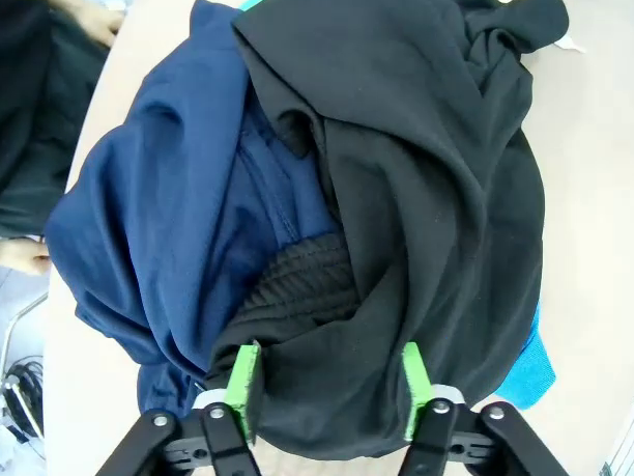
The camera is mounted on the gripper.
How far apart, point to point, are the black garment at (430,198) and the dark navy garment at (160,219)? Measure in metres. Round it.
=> ~0.12 metres
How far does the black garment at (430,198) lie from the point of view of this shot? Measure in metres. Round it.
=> ~0.13 metres
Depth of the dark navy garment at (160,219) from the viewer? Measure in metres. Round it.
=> ~0.17 metres
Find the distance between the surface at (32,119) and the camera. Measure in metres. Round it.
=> ~0.36 metres
